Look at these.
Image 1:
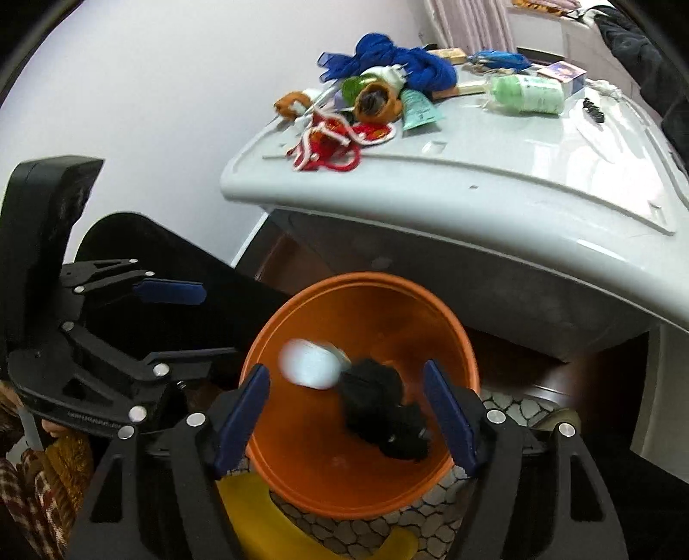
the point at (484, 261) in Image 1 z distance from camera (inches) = 9
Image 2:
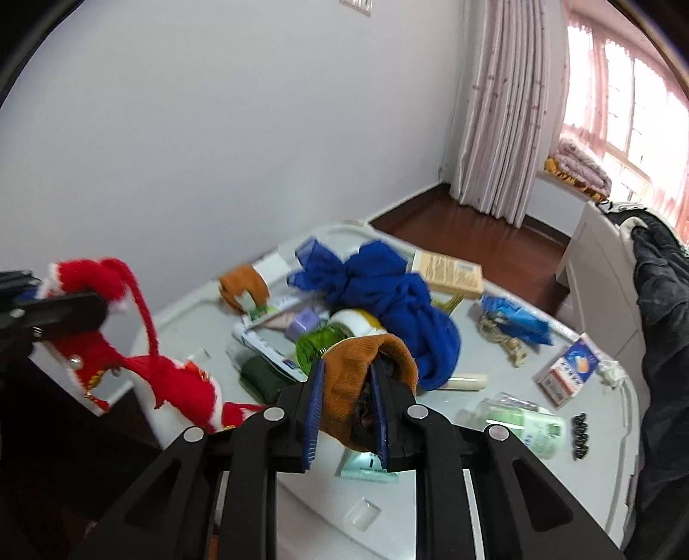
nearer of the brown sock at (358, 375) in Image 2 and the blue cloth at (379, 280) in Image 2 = brown sock
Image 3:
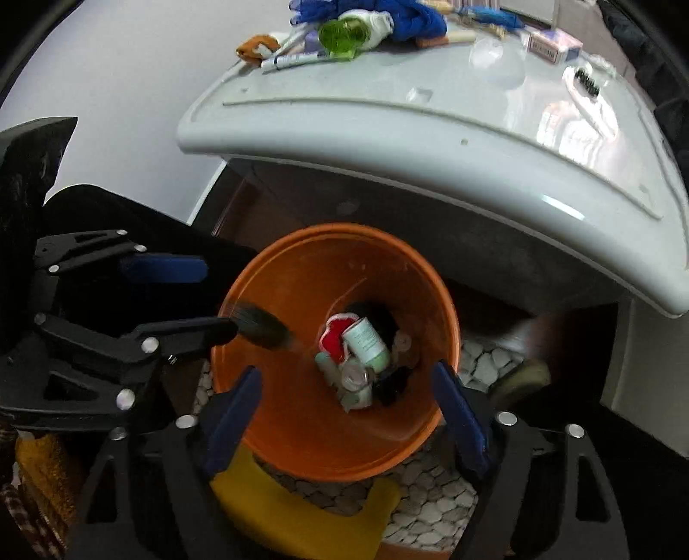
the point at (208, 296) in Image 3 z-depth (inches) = 12
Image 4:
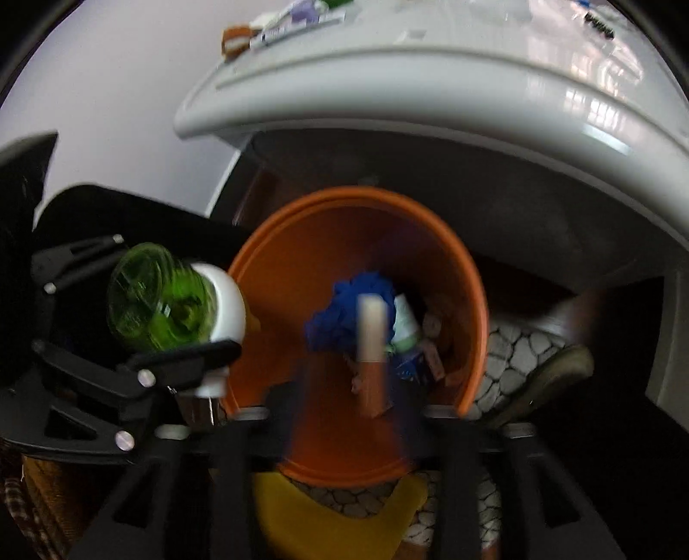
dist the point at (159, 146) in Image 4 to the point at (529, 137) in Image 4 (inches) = 25
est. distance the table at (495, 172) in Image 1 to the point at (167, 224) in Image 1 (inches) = 25
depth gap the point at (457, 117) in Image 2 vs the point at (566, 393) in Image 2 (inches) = 46
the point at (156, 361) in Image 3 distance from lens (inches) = 3
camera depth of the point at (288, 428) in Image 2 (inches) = 3
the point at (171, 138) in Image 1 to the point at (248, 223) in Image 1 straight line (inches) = 13
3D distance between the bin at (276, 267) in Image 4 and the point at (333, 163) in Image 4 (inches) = 5
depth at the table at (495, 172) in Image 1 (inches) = 7
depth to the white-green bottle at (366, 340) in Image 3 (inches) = 15
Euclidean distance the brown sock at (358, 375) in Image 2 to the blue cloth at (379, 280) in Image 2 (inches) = 6
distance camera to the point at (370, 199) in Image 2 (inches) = 41
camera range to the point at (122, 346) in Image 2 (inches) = 17
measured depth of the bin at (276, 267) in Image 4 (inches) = 11
